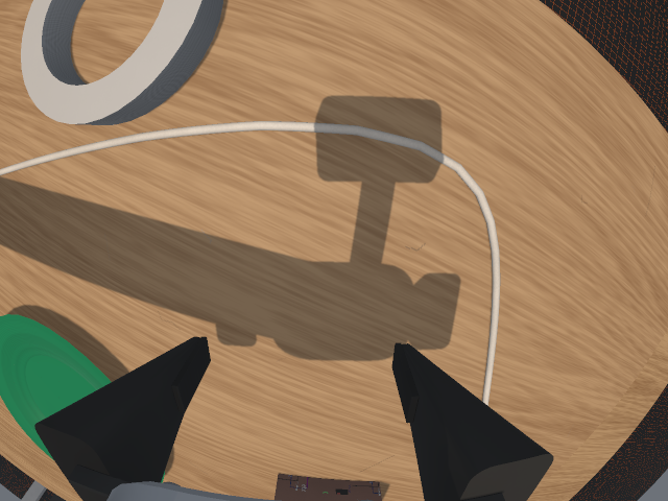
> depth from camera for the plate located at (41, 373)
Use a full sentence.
The range from the camera to the plate located at (41, 373) is 17.8 cm.
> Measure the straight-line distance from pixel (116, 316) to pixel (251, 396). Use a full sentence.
Taking depth into account, pixel (116, 316) and pixel (251, 396) are 9.2 cm apart.
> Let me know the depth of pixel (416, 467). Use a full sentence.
The distance from the camera to pixel (416, 467) is 20.2 cm.
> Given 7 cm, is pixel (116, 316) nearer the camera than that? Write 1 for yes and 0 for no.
0
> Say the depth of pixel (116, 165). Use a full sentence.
Pixel (116, 165) appears at a camera distance of 14.3 cm.
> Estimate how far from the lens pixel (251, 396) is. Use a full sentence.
The distance between the lens and pixel (251, 396) is 18.1 cm.
